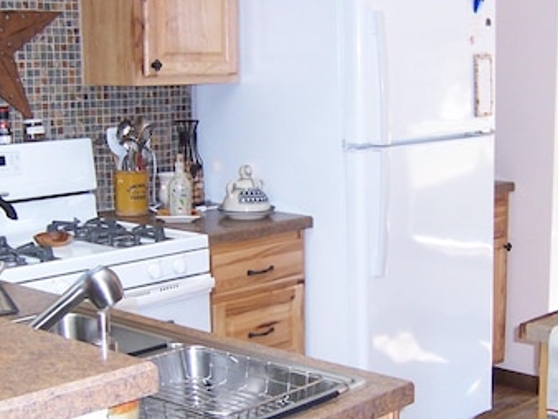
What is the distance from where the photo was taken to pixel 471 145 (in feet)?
12.5

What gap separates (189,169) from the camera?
3.92 meters

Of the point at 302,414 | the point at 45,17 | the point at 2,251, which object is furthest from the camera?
the point at 45,17

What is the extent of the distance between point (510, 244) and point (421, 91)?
1169mm

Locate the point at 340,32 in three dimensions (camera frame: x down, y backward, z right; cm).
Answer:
(-58, -340, 20)

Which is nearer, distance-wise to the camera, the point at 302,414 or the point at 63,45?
the point at 302,414

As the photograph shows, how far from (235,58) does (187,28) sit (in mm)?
231

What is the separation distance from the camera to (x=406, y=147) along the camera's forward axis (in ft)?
11.6

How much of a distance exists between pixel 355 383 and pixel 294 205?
197 centimetres

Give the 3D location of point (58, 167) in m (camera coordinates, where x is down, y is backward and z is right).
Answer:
(-0.15, -3.64, -0.77)

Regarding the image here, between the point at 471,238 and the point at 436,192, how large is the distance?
30 cm

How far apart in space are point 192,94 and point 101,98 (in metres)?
0.38

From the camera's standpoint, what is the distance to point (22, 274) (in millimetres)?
2876

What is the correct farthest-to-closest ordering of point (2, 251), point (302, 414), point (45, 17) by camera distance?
1. point (45, 17)
2. point (2, 251)
3. point (302, 414)

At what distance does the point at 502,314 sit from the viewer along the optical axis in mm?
4506

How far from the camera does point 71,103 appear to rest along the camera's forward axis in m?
3.71

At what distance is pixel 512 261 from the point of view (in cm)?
448

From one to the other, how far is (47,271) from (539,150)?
229cm

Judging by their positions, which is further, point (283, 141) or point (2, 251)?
point (283, 141)

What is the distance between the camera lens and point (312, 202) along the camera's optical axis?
142 inches

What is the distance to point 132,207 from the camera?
3.76 meters

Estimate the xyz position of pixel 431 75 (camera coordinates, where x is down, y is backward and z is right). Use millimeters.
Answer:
(-473, -3627, 538)

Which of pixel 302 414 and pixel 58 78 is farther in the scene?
pixel 58 78
